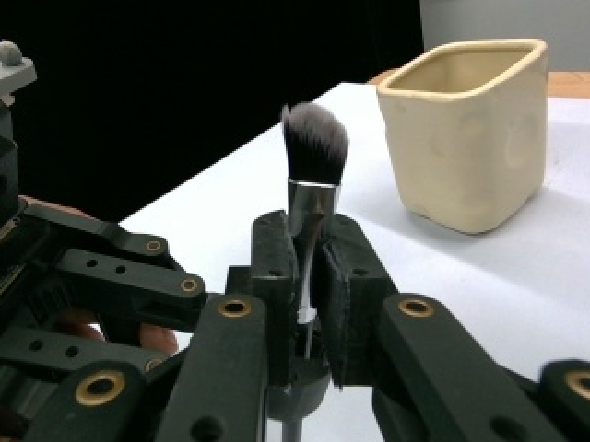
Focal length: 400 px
To get the cream cup out of the picture by the shortest sideways route, do I slide it left or right?
[A] right
[B] left
[A] right
Would the horizontal pixel coordinate of the centre be larger than that of the cream cup?
[A] no
[B] yes
[A] no
